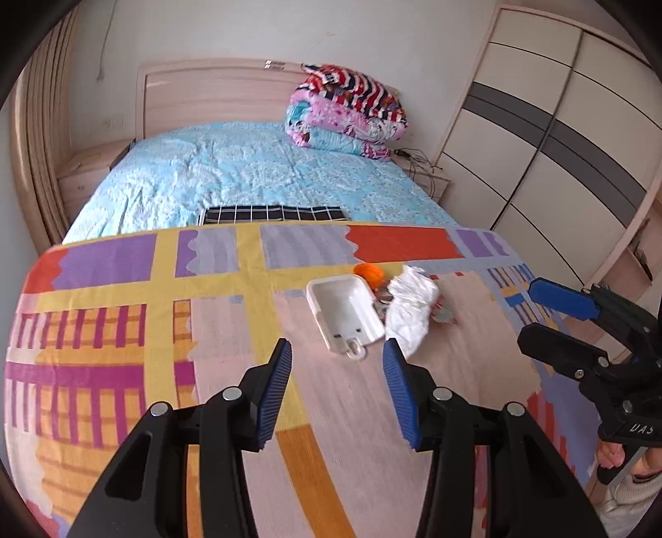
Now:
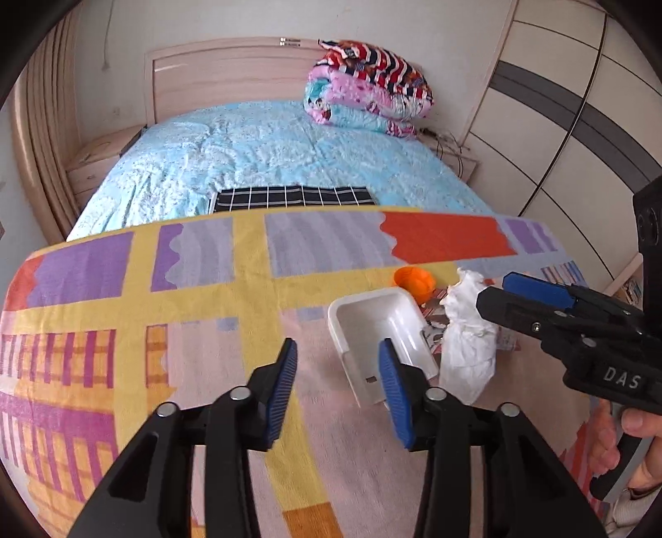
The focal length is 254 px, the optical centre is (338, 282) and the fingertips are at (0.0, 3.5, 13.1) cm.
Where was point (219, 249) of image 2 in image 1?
[226, 249]
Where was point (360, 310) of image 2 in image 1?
[328, 289]
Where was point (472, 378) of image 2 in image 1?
[409, 333]
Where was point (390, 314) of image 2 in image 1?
[350, 293]
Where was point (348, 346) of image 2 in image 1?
[321, 310]
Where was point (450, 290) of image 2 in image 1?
[394, 278]
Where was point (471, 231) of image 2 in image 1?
[422, 239]
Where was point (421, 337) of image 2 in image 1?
[372, 308]
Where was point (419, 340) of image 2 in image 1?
[371, 310]
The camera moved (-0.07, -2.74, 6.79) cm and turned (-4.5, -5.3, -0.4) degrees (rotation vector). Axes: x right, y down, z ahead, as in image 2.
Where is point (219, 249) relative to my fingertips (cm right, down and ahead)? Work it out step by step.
Same point in image 1: (226, 249)
Lens distortion: small
Corrected for the turn = (226, 249) rotated by (4.5, 5.3, 0.4) degrees = (252, 229)
Disparity in x = 252 - 219 = 33 px
Pixels from centre = 252 - 338 = -86 px
Depth = (focal length * move right - pixels from centre * move ahead) / disparity = (254 * (-0.07) - (-86) * 6.79) / 33 = (-17.78 - (-583.94)) / 33 = 566.16 / 33 = 17.2 cm
Right of the camera ≈ -8.8 cm
Down from the camera ≈ -2.5 cm
Offset = (right, down, depth) - fingertips = (-8.8, -2.5, 17.2) - (0.0, 3.5, 13.1) = (-8.8, -6.0, 4.1) cm
Would closing now pinch that exact spot? no
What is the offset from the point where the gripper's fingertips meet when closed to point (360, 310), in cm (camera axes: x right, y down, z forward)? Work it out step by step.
Same point in image 1: (328, 289)
Lens distortion: small
Corrected for the turn = (328, 289) rotated by (4.5, 5.3, 0.4) degrees = (352, 269)
Disparity in y = 269 - 310 = -41 px
Pixels from centre = 269 - 282 = -13 px
Depth = (focal length * move down - pixels from centre * move ahead) / disparity = (254 * (-2.74) - (-13) * 6.79) / (-41) = (-695.96 - (-88.27)) / (-41) = -607.69 / (-41) = 14.8 cm
Right of the camera = (x - centre x) * depth / focal length = (360 - 338) * 14.8 / 254 = 1.3 cm
Down from the camera = (y - centre y) * depth / focal length = (310 - 282) * 14.8 / 254 = 1.6 cm
Offset = (right, down, depth) - fingertips = (1.3, 1.6, 14.8) - (0.0, 3.5, 13.1) = (1.3, -1.9, 1.7) cm
Would closing now pinch that exact spot? no
